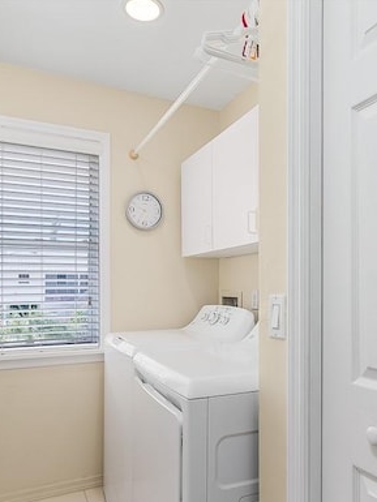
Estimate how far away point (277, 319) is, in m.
1.112
